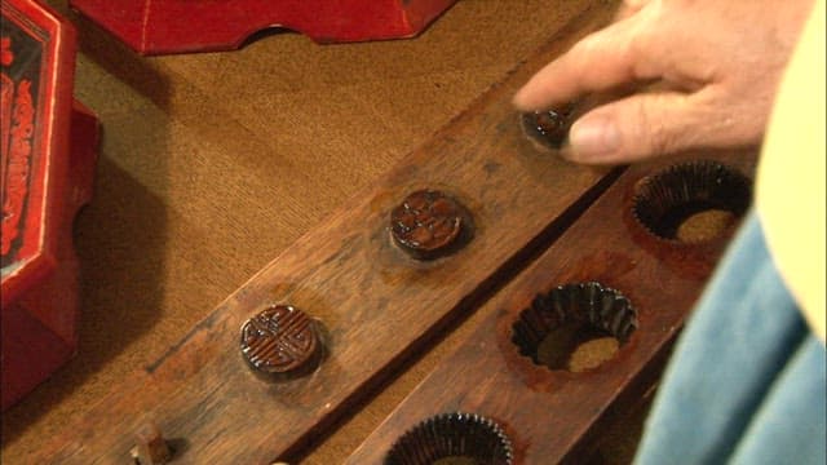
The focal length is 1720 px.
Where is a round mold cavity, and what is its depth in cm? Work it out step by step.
Pixel: (574, 327)
Edges: (512, 340), (636, 313)
Apparent size = sqrt((636 - 512)^2 + (340 - 313)^2) = 127 px
True size ≈ 4.7 cm
Depth = focal length * true size / apparent size = 1720 * 4.7 / 127 = 63.7 cm
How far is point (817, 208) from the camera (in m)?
0.402
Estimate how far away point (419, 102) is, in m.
0.753
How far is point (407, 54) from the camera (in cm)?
76.6
